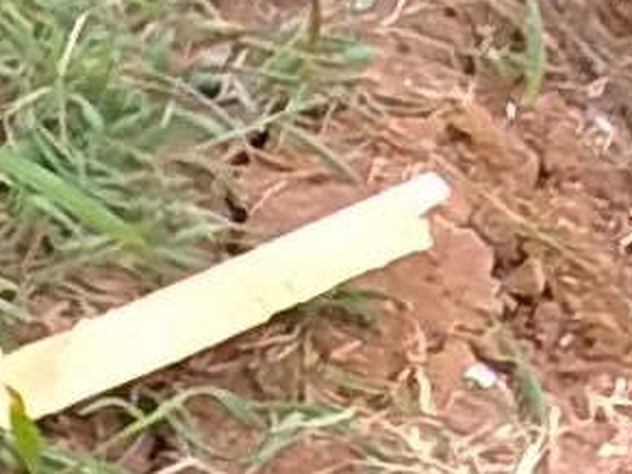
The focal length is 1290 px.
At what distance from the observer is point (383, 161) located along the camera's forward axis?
1.038m

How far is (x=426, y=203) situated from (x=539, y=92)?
31.2 cm

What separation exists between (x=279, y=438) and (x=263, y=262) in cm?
12.9

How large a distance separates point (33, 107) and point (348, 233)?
0.271m

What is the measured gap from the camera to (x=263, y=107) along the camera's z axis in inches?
41.19

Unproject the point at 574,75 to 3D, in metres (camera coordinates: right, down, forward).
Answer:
(0.252, -0.157, 1.259)

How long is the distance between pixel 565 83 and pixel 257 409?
0.571 meters

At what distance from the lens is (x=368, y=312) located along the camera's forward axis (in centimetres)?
90.6

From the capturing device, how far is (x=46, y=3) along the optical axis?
113.7 cm

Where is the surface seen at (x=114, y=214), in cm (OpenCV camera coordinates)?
(-14.3, -1.6, 92.4)

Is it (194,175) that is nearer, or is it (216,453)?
(216,453)

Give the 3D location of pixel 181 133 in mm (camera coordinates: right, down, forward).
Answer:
(-105, -80, 1021)

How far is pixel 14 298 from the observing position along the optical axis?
34.42 inches

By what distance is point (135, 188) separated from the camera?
3.118 ft

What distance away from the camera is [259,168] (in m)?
1.009

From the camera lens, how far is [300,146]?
1.023 meters

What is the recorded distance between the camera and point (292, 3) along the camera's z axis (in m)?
1.155

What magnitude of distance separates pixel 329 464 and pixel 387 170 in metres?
0.298

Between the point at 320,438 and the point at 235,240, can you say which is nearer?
the point at 320,438

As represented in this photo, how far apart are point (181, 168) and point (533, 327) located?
0.961ft
